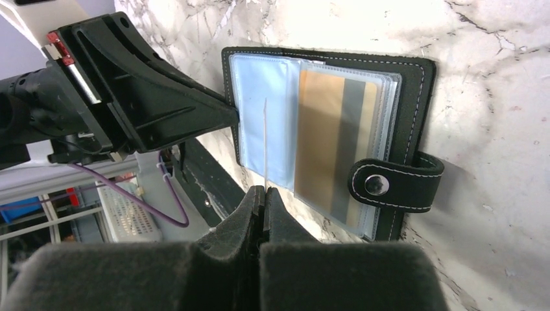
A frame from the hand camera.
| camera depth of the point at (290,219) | 10 cm |
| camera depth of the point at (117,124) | 22 cm |
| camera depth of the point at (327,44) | 16 cm |
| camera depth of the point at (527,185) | 10 cm |
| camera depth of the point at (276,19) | 19 cm |
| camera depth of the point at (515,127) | 10 cm |
